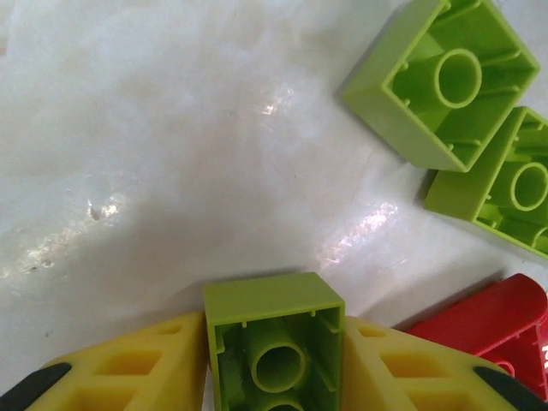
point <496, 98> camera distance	3.2 inches
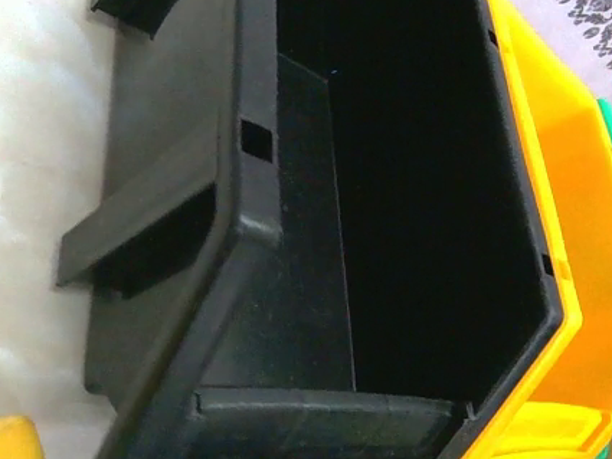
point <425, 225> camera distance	8.0 inches
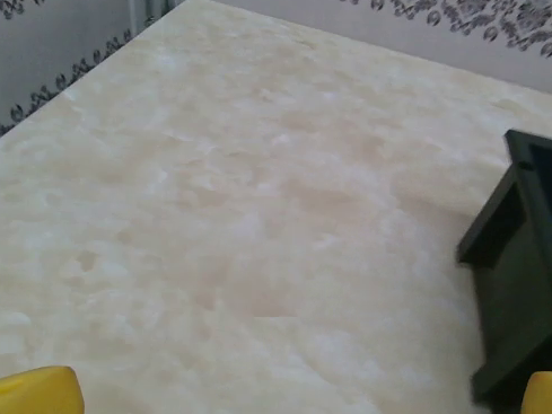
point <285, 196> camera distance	11.8 inches
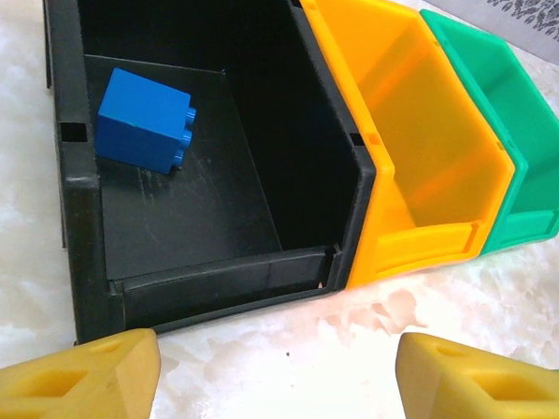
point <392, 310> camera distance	9.2 inches
